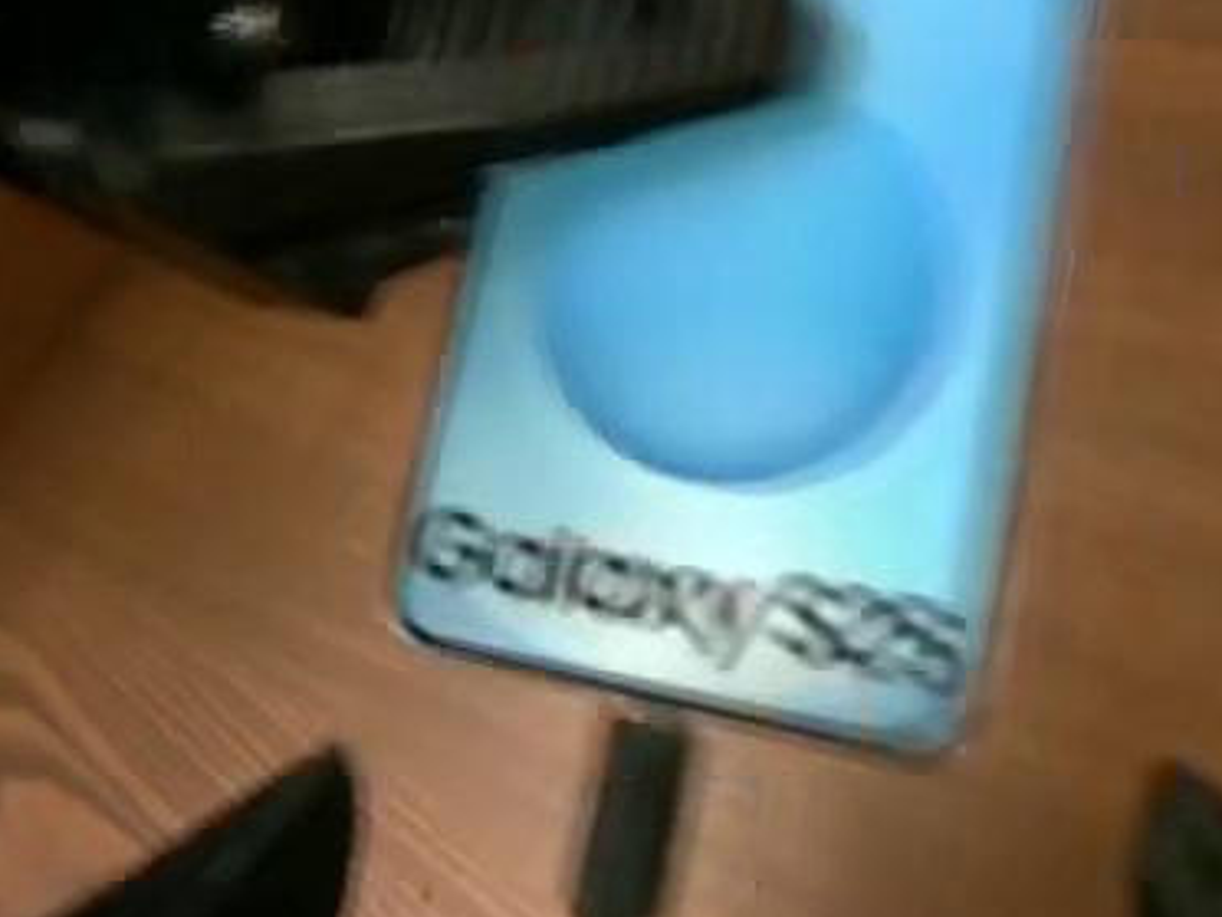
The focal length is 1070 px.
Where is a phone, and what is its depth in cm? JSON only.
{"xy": [701, 534], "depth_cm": 12.2}
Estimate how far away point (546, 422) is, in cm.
12.8
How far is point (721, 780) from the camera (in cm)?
44.6
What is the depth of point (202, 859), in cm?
7.1
